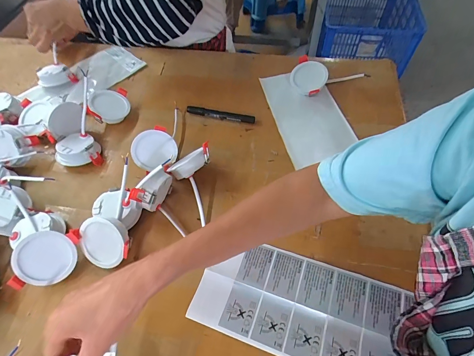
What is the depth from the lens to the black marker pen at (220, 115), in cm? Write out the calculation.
Edges: (186, 109), (255, 121)
Physical size parallel to the image plane ≈ 13.5 cm
Size in pixels = √((255 − 186)² + (121 − 109)²) = 70 px
Focal length ≈ 290 px
Distance = focal length × physical size ÷ size in pixels = 290 × 13.5 ÷ 70 = 55.9 cm
